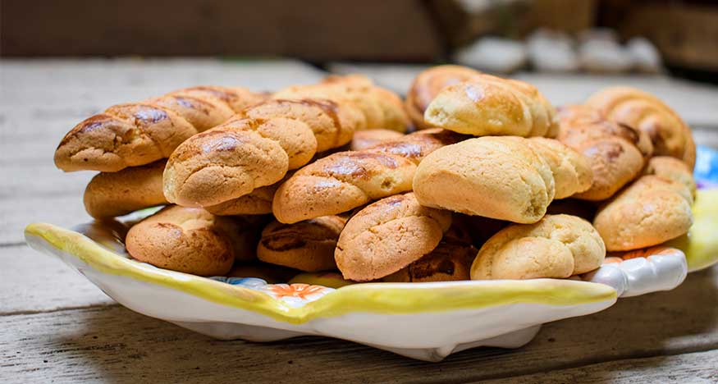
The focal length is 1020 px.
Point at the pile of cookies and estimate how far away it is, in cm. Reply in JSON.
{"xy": [390, 179], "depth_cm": 41.5}
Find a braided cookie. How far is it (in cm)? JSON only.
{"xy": [147, 128], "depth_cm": 43.1}
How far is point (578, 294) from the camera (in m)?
0.37
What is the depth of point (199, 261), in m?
0.41
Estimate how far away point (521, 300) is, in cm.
36.6
